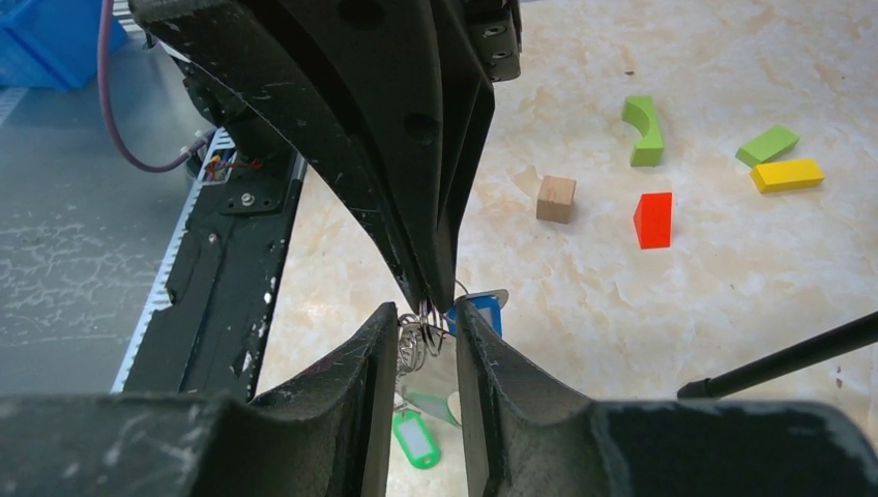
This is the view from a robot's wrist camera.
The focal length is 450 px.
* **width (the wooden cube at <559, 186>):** 3.0 cm
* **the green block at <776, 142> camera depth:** 42.1 cm
